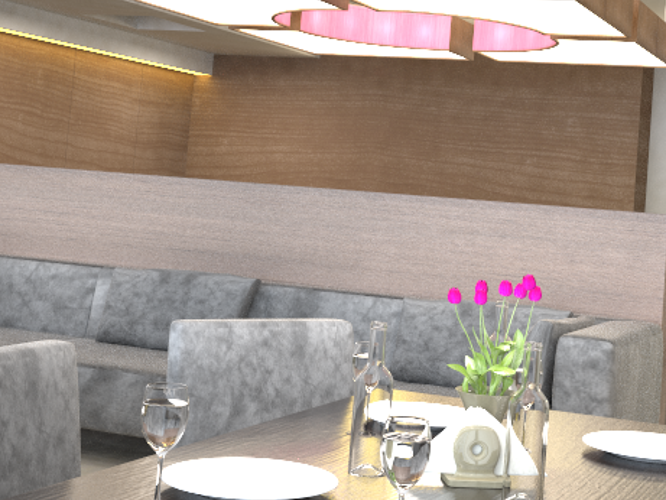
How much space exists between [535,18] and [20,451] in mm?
4685

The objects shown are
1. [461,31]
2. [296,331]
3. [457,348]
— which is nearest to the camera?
[296,331]

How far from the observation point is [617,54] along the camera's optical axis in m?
7.16

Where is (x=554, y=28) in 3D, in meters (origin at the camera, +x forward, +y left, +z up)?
(6.33, -1.11, 1.12)

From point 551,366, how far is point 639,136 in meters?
6.81

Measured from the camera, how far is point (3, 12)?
30.7ft

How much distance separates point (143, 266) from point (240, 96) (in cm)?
665

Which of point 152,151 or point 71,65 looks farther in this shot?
point 152,151

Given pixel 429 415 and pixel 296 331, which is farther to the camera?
pixel 296 331

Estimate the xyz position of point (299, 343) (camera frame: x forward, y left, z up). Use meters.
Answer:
(2.40, 0.06, -0.17)

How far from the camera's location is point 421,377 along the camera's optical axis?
458cm

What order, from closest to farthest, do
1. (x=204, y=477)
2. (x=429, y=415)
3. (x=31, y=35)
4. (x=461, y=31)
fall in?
(x=204, y=477), (x=429, y=415), (x=461, y=31), (x=31, y=35)

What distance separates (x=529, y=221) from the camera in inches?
186

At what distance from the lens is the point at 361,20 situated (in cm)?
765

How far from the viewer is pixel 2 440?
5.70 feet

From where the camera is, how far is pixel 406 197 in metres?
4.94

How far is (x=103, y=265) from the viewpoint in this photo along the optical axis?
5393 mm

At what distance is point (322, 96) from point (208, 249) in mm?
6428

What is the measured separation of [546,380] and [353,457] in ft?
7.61

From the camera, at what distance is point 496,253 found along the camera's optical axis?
4785 mm

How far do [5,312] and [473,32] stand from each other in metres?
3.75

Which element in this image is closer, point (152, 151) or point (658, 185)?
point (658, 185)

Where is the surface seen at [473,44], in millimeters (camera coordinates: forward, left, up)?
(7569, -838, 1234)
